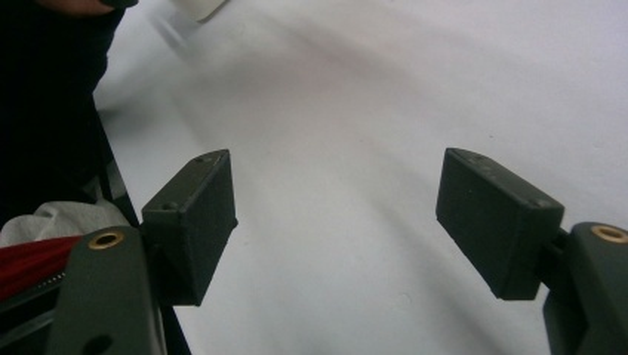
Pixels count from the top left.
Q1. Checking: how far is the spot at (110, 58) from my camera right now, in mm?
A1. Close to 414 millimetres.

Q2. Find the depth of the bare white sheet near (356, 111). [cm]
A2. Roughly 20.4 centimetres.

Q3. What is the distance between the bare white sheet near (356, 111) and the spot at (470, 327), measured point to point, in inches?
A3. About 5.2 inches, straight-line.

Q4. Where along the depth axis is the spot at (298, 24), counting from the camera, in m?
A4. Its depth is about 0.276 metres.

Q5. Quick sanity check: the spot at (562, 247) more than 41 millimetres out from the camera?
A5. Yes

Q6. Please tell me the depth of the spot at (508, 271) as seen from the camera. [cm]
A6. Maybe 7.3 centimetres.

